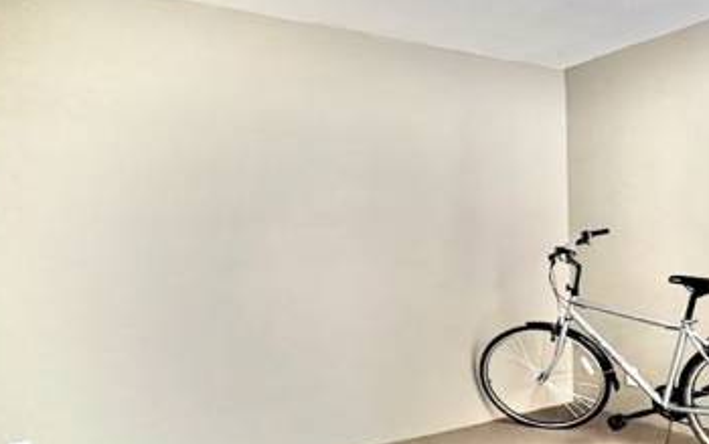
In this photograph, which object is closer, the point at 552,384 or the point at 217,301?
the point at 217,301

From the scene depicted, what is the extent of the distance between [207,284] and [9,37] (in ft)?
4.24

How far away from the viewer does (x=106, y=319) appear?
3100 millimetres

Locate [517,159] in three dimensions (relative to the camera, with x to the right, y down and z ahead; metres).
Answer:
(1.07, -0.40, 4.04)

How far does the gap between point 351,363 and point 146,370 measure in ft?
3.25

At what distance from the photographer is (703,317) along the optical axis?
313 cm

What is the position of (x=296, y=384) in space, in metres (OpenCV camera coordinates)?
(-0.26, 0.83, 3.43)

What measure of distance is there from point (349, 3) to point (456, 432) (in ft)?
7.95

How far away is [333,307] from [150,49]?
151 centimetres

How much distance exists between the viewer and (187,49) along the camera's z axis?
329 centimetres

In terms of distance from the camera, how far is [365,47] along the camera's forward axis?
3.67 meters

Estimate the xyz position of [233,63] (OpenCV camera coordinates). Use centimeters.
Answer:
(-54, -77, 337)

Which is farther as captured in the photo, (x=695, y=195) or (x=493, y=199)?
(x=493, y=199)

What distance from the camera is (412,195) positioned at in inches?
147

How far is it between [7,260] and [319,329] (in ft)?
4.47

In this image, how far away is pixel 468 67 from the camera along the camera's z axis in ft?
13.0

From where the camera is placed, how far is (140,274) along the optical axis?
3.16 m

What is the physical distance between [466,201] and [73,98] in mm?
2056

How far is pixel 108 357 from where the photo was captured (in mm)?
3094

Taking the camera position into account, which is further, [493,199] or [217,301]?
[493,199]

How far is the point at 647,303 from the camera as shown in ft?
11.6
